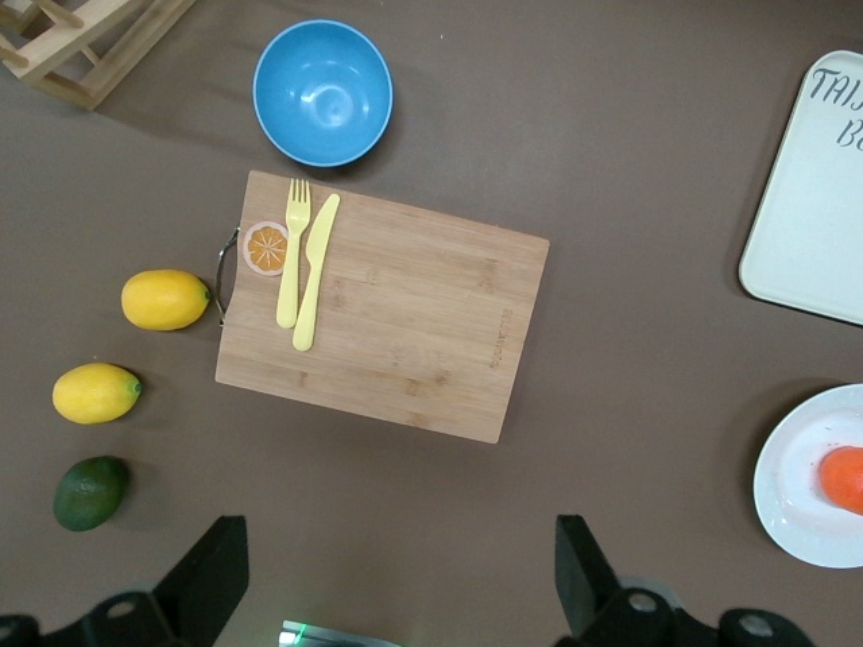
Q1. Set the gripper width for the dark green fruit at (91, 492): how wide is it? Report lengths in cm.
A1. I'd estimate 6.5 centimeters.

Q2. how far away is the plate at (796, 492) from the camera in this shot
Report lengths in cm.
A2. Somewhere near 61.4 centimeters.

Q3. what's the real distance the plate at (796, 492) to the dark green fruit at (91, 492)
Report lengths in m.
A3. About 0.804 meters apart.

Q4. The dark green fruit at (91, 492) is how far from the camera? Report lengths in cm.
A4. I'd estimate 56.2 centimeters.

